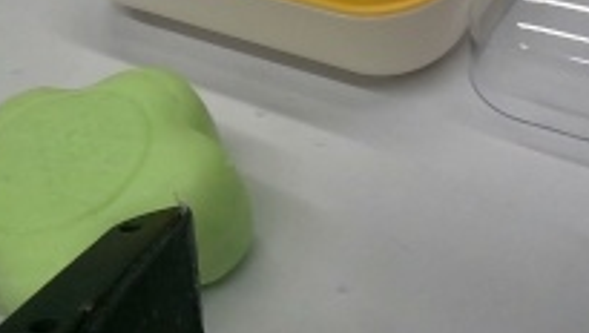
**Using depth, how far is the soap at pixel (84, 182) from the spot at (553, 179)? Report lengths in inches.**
Roughly 4.0 inches.

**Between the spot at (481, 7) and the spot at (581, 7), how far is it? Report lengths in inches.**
Roughly 1.3 inches.

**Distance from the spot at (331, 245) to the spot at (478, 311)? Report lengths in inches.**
Roughly 1.5 inches.

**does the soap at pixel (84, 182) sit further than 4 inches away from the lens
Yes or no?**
Yes.

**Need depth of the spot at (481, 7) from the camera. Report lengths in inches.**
Roughly 6.6 inches.

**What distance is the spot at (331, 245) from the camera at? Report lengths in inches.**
Roughly 5.7 inches.

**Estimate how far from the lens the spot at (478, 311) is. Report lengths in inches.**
Roughly 5.0 inches.

